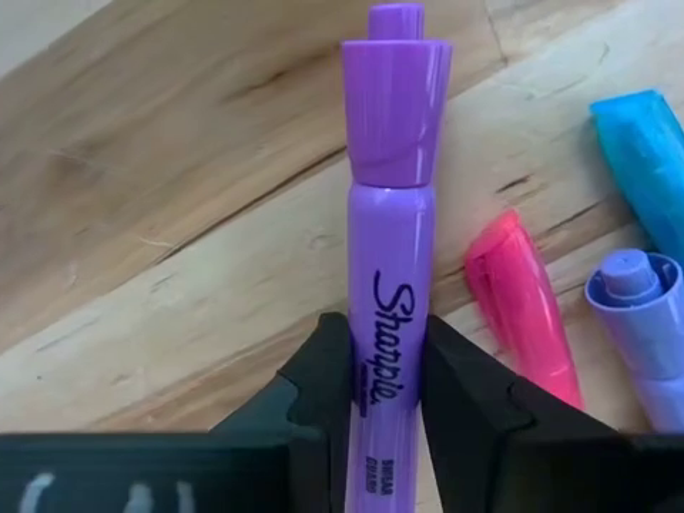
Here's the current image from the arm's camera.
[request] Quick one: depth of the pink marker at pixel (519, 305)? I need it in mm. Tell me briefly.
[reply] Looks like 81 mm.
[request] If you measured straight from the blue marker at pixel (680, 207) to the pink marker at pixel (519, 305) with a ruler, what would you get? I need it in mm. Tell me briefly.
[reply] Best guess: 31 mm.
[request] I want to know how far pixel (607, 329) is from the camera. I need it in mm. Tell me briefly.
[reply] About 86 mm from the camera.
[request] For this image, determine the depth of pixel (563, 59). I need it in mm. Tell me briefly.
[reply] Around 69 mm.
